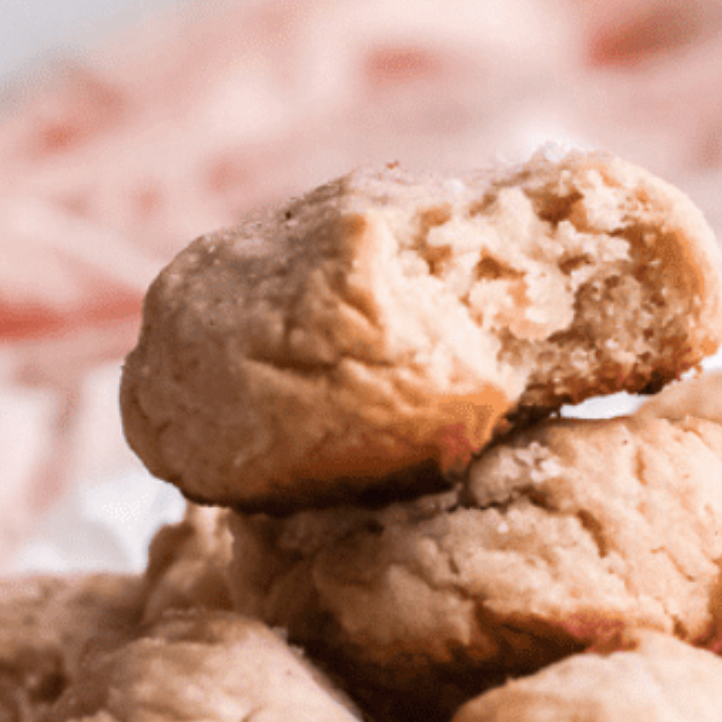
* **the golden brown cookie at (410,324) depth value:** 21.6 cm
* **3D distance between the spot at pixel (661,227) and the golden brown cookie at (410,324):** 2.7 cm
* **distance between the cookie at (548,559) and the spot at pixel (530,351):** 1.9 cm
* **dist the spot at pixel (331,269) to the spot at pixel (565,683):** 4.1 cm
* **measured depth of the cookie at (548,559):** 22.4 cm
